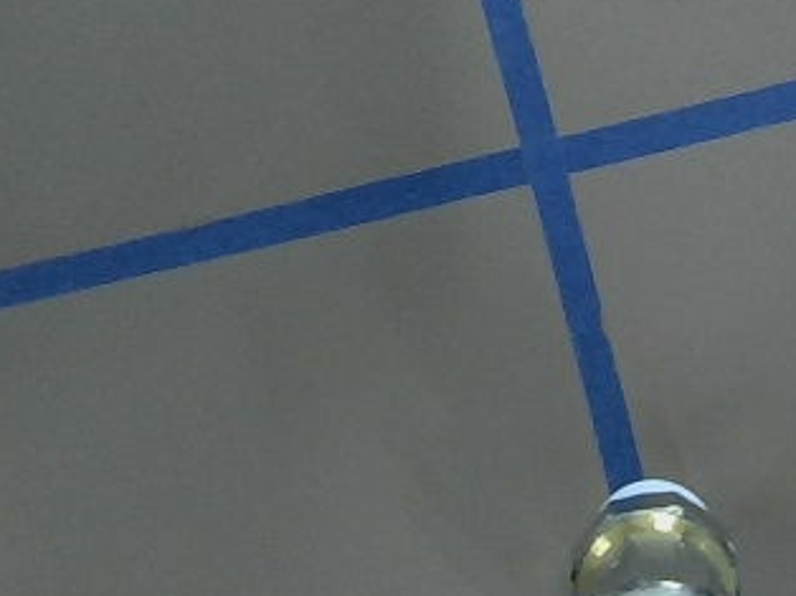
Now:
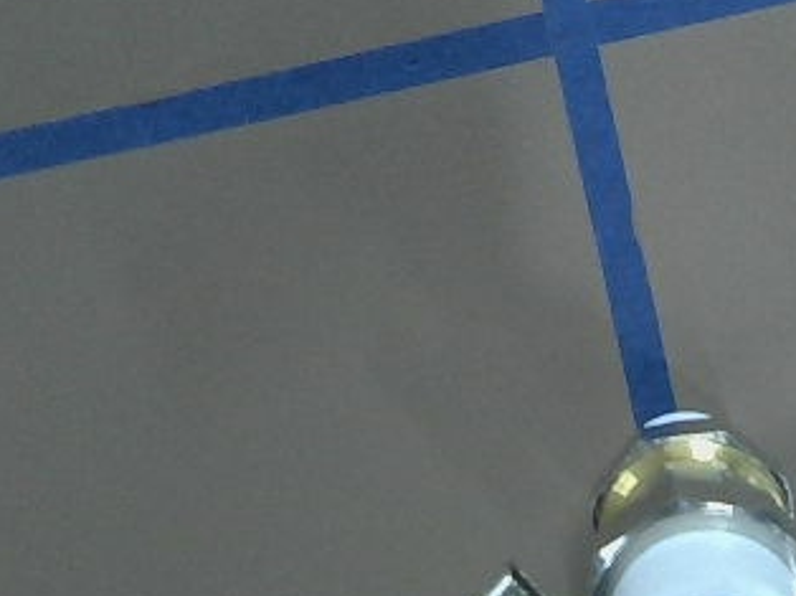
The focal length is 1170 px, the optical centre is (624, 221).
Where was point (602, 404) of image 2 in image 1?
[580, 474]
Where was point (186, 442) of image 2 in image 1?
[223, 519]
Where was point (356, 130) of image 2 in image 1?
[364, 249]
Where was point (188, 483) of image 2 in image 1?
[226, 554]
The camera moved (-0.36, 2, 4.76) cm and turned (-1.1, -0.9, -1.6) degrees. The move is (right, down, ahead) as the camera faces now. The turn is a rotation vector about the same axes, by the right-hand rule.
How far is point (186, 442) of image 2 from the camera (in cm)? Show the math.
In image 1: (223, 519)
Lens distortion: small
With the camera's turn undone = (223, 519) rotated by (1.1, 0.9, 1.6) degrees = (237, 483)
Disparity in x = 237 − 186 = 51 px
Pixels from centre = 237 − 624 = -387 px
Depth = (focal length × move right − pixels from centre × move ahead) / disparity = (1170 × (-0.36) − (-387) × 4.76) / 51 = (-421.2 − (-1842.12)) / 51 = 1420.92 / 51 = 27.9 cm
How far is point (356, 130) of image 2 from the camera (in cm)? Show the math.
In image 1: (364, 249)
Lens distortion: small
With the camera's turn undone = (364, 249) rotated by (1.1, 0.9, 1.6) degrees = (383, 219)
Disparity in y = 219 − 130 = 89 px
Pixels from centre = 219 − 221 = -2 px
Depth = (focal length × move down − pixels from centre × move ahead) / disparity = (1170 × 2 − (-2) × 4.76) / 89 = (2340 − (-9.52)) / 89 = 2349.52 / 89 = 26.4 cm
